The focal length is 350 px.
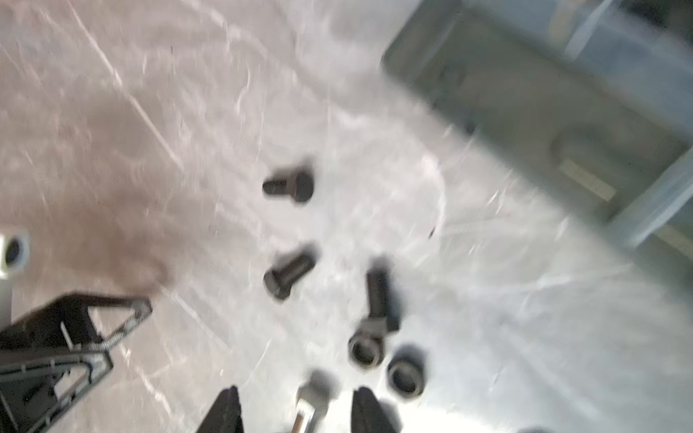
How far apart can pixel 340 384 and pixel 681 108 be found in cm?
24.9

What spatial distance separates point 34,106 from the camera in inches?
17.00

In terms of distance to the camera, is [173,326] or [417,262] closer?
[417,262]

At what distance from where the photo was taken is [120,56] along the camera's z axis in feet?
1.195

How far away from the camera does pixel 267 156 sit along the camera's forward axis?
0.971 ft

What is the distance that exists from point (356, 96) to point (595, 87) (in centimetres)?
14.2

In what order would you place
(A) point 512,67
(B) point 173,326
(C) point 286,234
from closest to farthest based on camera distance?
(A) point 512,67
(C) point 286,234
(B) point 173,326

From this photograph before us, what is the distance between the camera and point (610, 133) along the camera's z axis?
213mm

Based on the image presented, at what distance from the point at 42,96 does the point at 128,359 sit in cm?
36.3

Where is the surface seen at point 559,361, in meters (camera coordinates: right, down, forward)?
(0.122, 0.080, 0.227)

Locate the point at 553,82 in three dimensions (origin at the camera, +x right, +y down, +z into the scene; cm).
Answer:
(11.8, -7.3, 22.1)

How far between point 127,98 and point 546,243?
1.363ft

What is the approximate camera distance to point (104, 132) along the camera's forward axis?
1.231 feet

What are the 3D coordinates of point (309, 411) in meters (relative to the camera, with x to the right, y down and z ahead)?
(-0.029, 0.135, 0.257)

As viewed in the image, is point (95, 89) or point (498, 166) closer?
point (498, 166)

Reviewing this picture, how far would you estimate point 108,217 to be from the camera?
37.4 cm

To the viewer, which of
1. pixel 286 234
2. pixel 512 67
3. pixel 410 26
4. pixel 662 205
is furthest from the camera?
pixel 286 234

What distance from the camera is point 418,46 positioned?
0.228 meters

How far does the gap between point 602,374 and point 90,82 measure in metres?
0.544

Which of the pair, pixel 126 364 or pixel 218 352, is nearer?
pixel 218 352

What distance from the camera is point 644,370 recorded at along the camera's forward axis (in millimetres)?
214

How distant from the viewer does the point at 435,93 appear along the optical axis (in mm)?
245

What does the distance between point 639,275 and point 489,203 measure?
3.14 inches
